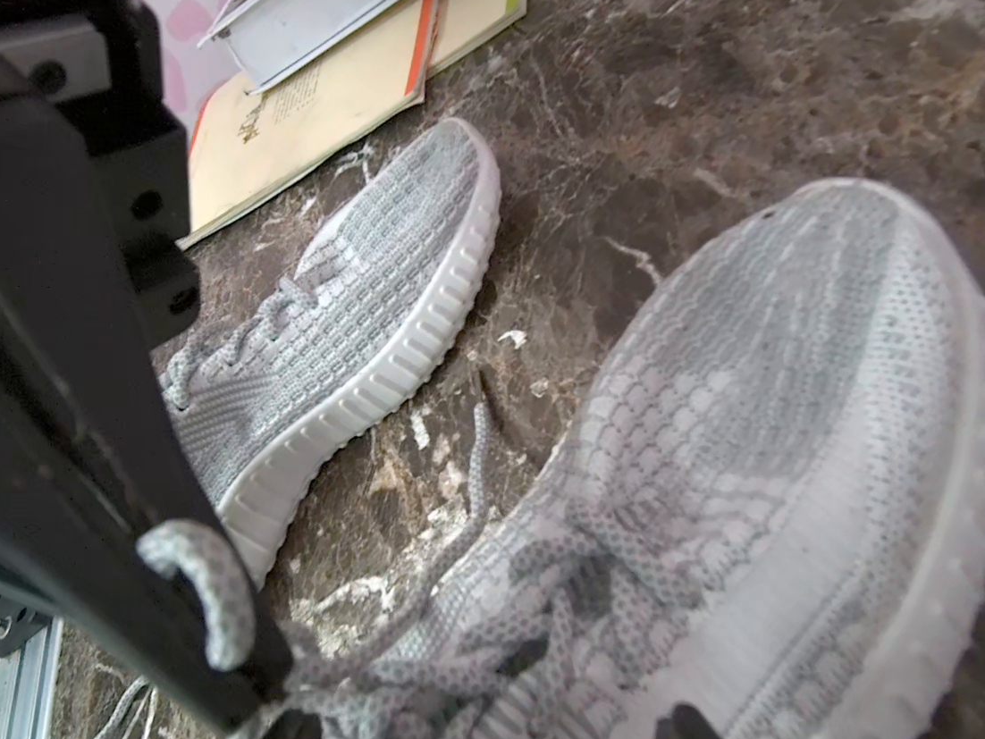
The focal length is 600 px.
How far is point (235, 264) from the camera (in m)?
0.394
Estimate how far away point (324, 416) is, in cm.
23.5
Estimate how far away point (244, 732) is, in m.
0.098
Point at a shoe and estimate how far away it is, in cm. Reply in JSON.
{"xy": [320, 365], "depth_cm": 23.1}
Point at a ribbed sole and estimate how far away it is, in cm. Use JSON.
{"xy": [261, 502], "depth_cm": 24.1}
